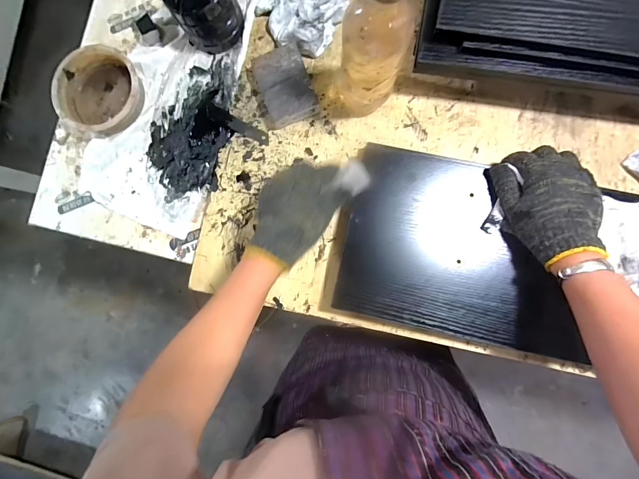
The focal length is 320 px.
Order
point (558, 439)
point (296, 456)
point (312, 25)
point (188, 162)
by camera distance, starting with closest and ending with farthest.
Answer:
point (296, 456)
point (312, 25)
point (188, 162)
point (558, 439)

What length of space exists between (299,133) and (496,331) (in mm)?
368

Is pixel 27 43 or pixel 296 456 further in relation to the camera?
pixel 27 43

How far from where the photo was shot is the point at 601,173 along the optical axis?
425mm

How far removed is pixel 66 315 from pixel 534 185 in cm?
188.0

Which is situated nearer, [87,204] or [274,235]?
[274,235]

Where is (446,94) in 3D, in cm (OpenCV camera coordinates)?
(18.1, -20.8, 45.2)

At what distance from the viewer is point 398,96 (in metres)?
0.453

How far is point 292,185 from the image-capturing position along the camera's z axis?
1.112 ft

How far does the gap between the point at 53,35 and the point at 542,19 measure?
81.34 inches

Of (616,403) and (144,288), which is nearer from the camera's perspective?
(616,403)

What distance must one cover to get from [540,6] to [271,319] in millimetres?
1205

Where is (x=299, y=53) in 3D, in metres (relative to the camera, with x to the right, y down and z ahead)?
(-0.028, -0.261, 0.446)

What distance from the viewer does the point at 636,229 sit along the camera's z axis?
363 millimetres

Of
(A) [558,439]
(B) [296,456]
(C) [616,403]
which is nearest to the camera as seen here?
(B) [296,456]

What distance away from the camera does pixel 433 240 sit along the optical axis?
1.330 ft

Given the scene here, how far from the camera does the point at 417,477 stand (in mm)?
197

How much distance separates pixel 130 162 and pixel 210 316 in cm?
32.2

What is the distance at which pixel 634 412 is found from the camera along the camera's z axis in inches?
9.86

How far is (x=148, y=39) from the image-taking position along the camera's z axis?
1.646 feet

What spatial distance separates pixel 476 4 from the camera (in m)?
0.359

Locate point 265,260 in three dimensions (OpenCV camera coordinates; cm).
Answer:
(-5.6, 2.2, 33.3)

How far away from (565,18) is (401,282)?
13.49 inches
